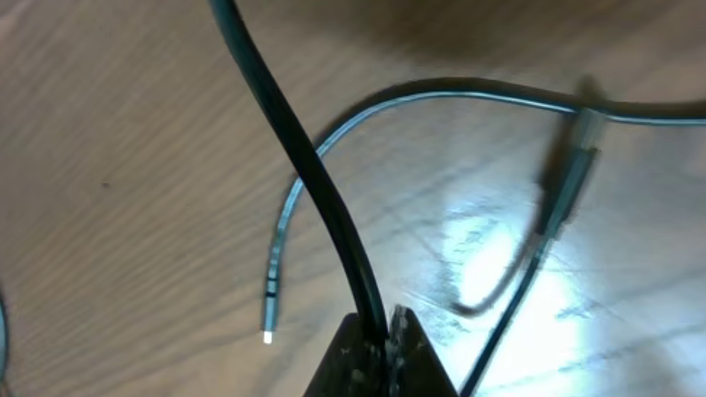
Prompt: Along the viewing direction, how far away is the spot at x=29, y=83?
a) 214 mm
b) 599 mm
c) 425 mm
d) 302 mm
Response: a) 214 mm

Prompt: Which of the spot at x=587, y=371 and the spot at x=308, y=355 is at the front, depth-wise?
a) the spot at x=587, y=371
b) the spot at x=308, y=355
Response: a) the spot at x=587, y=371

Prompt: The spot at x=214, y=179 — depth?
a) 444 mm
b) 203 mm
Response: b) 203 mm

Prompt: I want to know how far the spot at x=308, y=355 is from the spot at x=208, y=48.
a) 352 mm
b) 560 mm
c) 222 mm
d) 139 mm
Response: d) 139 mm

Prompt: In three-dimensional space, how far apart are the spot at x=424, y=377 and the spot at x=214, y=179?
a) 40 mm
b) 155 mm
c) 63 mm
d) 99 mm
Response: b) 155 mm

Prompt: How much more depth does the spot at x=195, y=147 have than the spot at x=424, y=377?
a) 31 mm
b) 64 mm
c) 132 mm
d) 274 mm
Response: c) 132 mm

